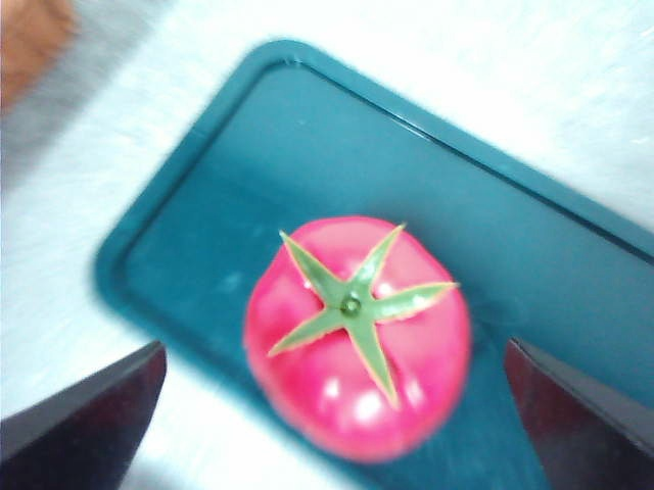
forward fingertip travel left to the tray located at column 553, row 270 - 3.2 in.
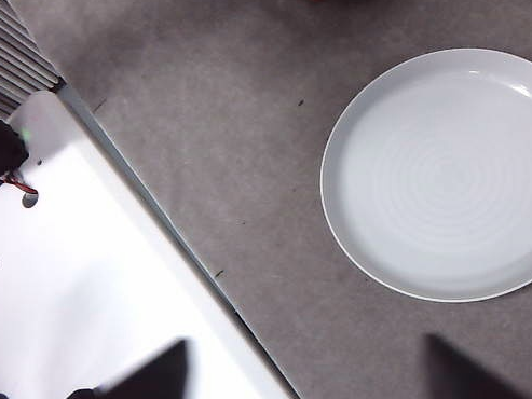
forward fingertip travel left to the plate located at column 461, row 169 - 9.4 in.
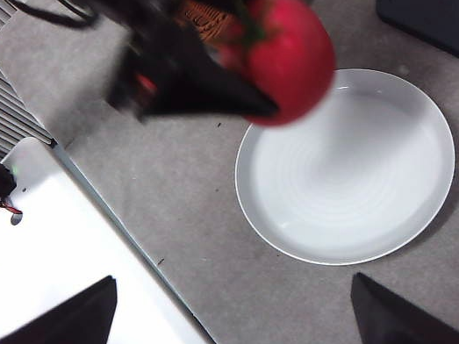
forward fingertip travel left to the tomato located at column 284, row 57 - 5.2 in.
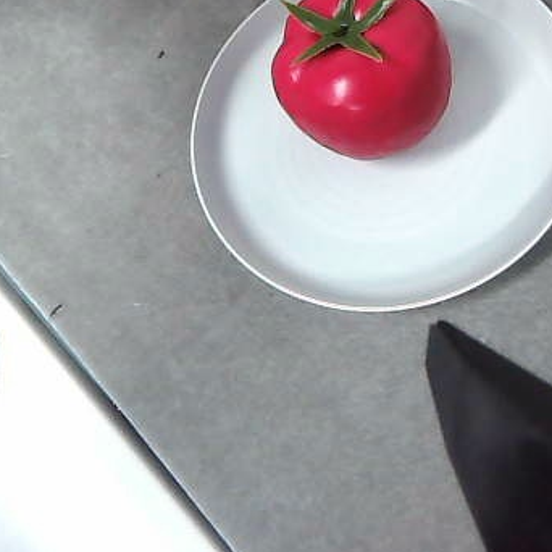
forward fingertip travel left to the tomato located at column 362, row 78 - 7.6 in.
